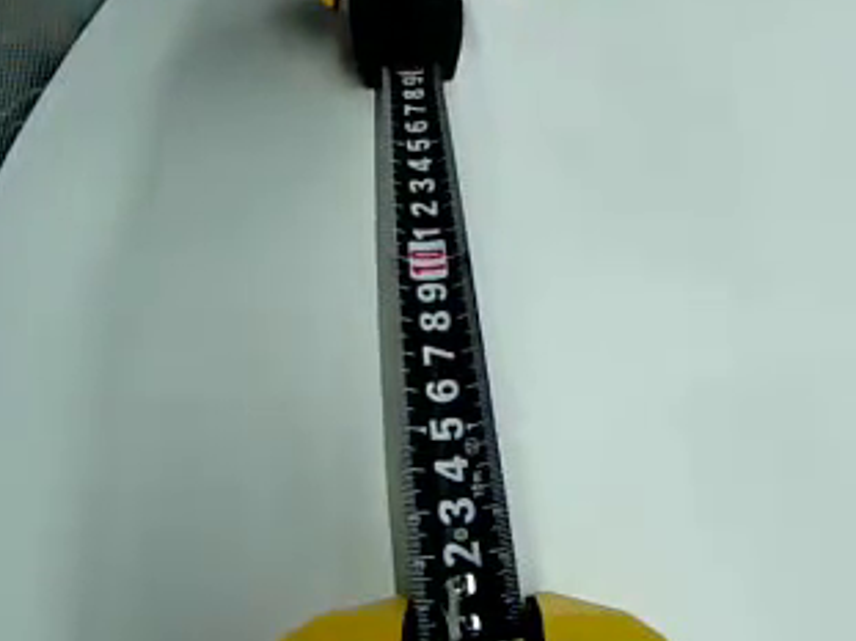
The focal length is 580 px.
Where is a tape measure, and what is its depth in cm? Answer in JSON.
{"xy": [452, 540], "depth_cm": 12.3}
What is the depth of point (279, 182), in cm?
18.9
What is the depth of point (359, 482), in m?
0.139
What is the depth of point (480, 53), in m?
0.229
